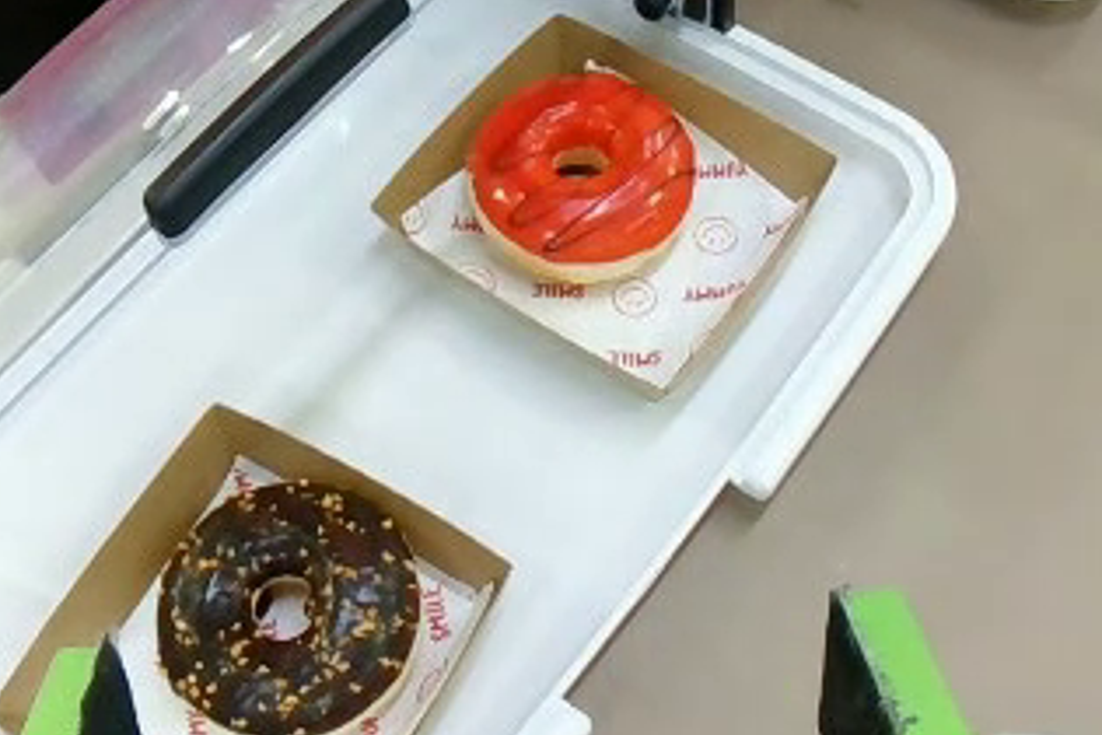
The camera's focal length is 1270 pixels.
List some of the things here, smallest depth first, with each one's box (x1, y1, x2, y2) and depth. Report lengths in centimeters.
red donut: [469, 74, 696, 284]; 50.0 cm
brown cardboard tray: [371, 18, 836, 399]; 50.8 cm

